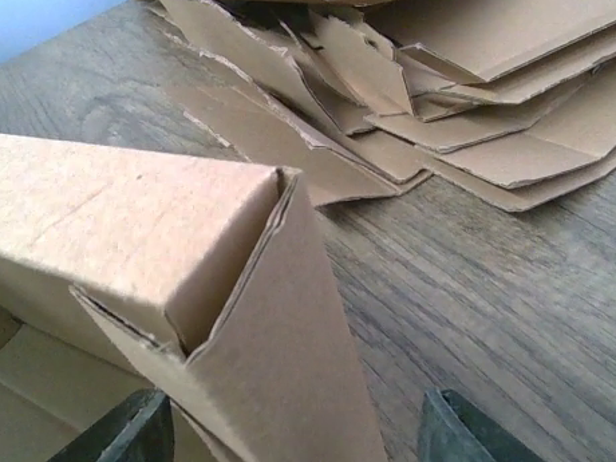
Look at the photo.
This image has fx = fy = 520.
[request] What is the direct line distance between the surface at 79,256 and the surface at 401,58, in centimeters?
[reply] 22.7 centimeters
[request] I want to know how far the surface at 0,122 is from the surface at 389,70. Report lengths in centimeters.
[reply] 36.0 centimeters
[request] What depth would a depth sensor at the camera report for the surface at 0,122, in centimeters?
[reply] 44.2 centimeters
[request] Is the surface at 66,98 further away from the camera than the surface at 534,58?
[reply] Yes
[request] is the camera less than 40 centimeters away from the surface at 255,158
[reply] Yes
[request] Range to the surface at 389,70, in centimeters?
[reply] 25.6 centimeters
